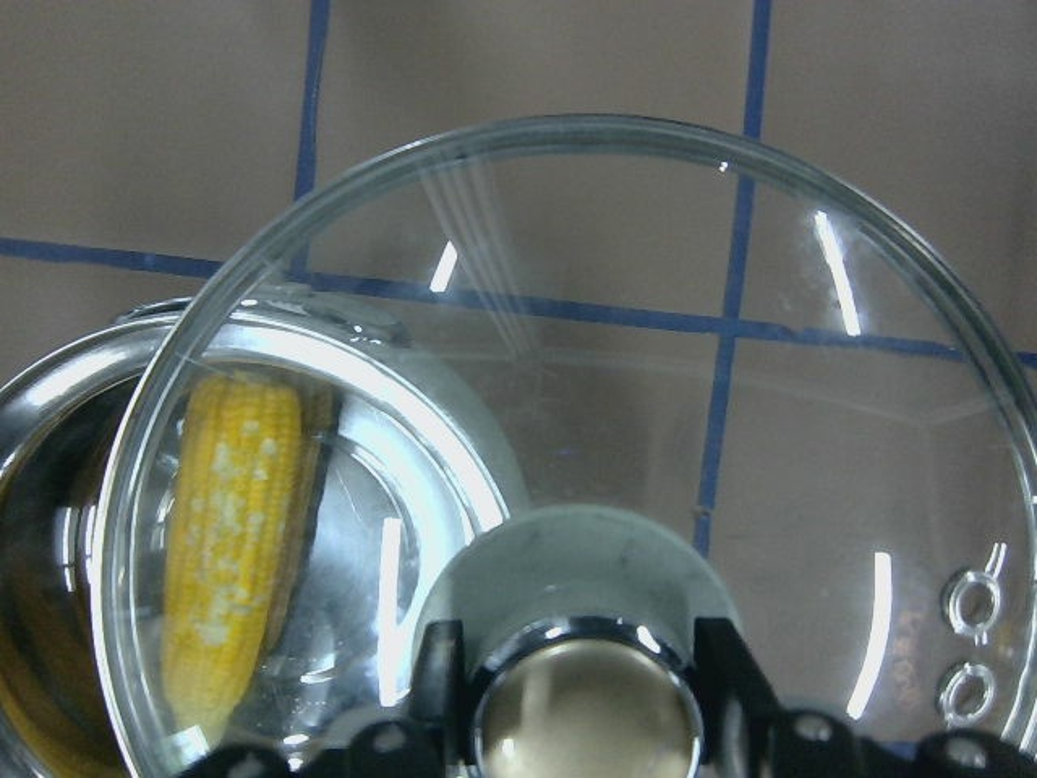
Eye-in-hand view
Operator: How wide do my fingers need to spread to hold the corn at (235, 501)?
a: 0.131 m
b: 0.050 m
c: 0.081 m
Robot: b
